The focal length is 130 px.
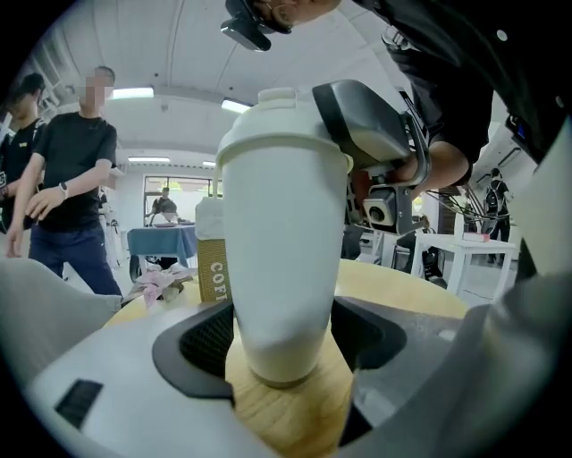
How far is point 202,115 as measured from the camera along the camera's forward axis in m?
1.95

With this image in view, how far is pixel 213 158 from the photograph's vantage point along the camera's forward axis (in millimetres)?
3643

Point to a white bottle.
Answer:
(281,259)

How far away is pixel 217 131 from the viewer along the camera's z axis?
8.340 feet

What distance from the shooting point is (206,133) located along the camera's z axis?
101.18 inches

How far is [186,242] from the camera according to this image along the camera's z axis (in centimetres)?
99.6

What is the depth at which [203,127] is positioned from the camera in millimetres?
2318

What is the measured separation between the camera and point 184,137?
98.48 inches
